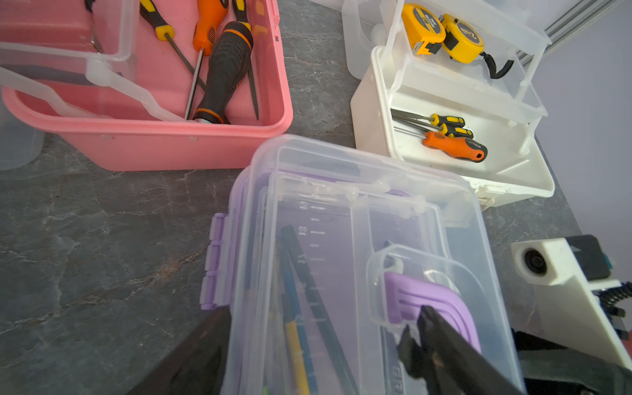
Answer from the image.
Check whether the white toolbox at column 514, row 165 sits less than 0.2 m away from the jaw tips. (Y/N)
N
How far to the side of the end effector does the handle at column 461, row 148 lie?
right: 0.211 m
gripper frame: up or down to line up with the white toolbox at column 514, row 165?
down
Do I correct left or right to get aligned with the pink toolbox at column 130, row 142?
left
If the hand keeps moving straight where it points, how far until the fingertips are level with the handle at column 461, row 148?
0.258 m
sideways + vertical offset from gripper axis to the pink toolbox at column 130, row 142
left: 0.123 m, then up: 0.052 m
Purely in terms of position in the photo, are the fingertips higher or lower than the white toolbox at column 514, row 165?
lower
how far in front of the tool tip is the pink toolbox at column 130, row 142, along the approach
0.081 m
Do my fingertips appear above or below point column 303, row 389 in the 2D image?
above
